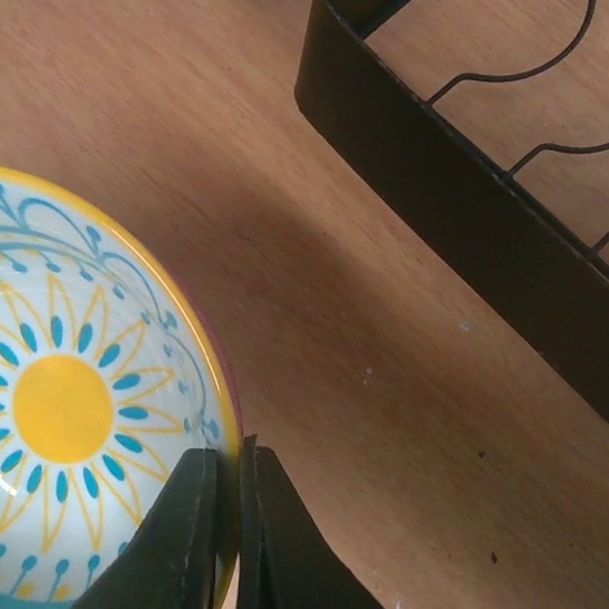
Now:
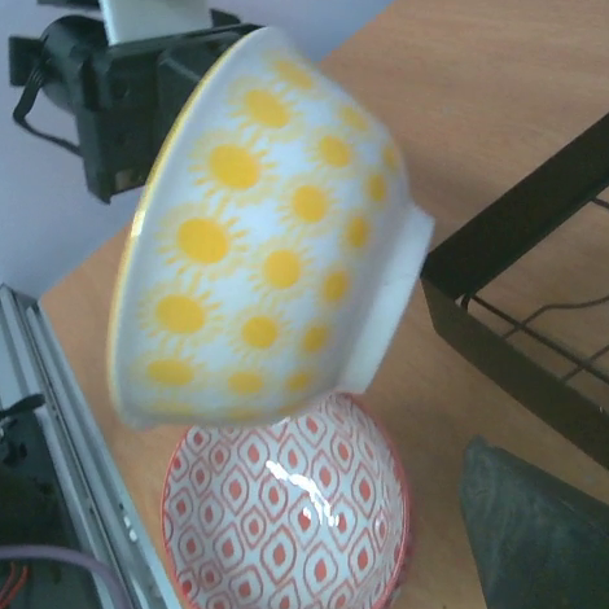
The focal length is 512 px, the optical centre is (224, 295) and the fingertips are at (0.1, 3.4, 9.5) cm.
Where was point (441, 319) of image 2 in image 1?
[313, 68]
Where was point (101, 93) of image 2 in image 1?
out of view
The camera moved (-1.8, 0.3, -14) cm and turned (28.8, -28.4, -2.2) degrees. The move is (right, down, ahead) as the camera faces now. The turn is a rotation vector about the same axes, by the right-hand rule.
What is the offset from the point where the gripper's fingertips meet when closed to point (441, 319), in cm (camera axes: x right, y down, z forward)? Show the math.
Same point in image 1: (313, 68)
Lens distortion: small
Without the rotation = (313, 68) rotated by (-28.8, 28.4, 2.2) degrees = (612, 334)
Parallax in x = 612 − 441 = 171 px
Pixels from centre = 612 − 224 = 388 px
Depth = (focal length × move right − pixels from centre × move ahead) ÷ parallax = (512 × (-1.8) − 388 × (-14)) ÷ 171 = (-921.6 − (-5432)) ÷ 171 = 4510.4 ÷ 171 = 26.4 cm
Right of the camera = (x − centre x) × depth ÷ focal length = (441 − 224) × 26.4 ÷ 512 = 11.2 cm
Down from the camera = (y − centre y) × depth ÷ focal length = (319 − 295) × 26.4 ÷ 512 = 1.2 cm
From the fingertips = (right, down, depth) − fingertips = (11.2, 1.2, 26.4) − (0.1, 3.4, 9.5) = (11.1, -2.2, 16.9) cm
Between the fingers? no
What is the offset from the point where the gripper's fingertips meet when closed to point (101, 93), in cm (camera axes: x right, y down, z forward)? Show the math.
Same point in image 1: out of view, so can't triangulate
Depth by eye ≈ 20.4 cm
Right of the camera = (x − centre x) × depth ÷ focal length = (101 − 224) × 20.4 ÷ 512 = -4.9 cm
Down from the camera = (y − centre y) × depth ÷ focal length = (93 − 295) × 20.4 ÷ 512 = -8.0 cm
From the fingertips = (right, down, depth) − fingertips = (-4.9, -8.0, 20.4) − (0.1, 3.4, 9.5) = (-5.0, -11.4, 10.9) cm
Between the fingers? no
